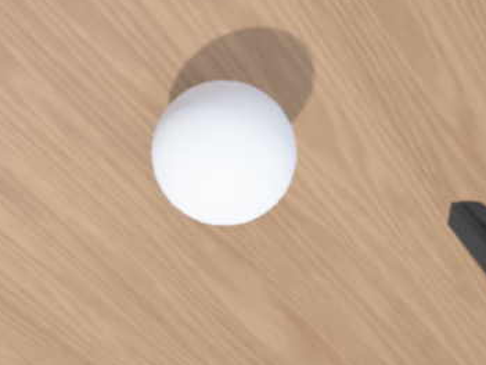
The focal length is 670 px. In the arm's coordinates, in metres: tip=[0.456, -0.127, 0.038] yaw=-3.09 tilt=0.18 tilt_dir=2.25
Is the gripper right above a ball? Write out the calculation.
Ball: pixel (223, 151)
Spot straight below the gripper: (123, 41)
Gap right in the picture ≈ 0.022 m
Gap up in the picture ≈ -0.014 m
Picture right, in the arm's axes = (cos(yaw), sin(yaw)) = (cos(-3.09), sin(-3.09)) = (-0.999, -0.052)
Picture up, in the arm's axes = (-sin(yaw), cos(yaw)) = (0.052, -0.999)
Move = gap right × picture right + gap up × picture up = 0.022 × (-0.999, -0.052) + (-0.014) × (0.052, -0.999) = (-0.023, 0.013) m
Goal = tip + move = (0.456, -0.127) + (-0.023, 0.013) = (0.433, -0.114) m
Distance to move = √((-0.023)² + 0.013²) = 0.026 m
Lined up (within 0.02 m)? 0.026 ≥ 0.02, so no
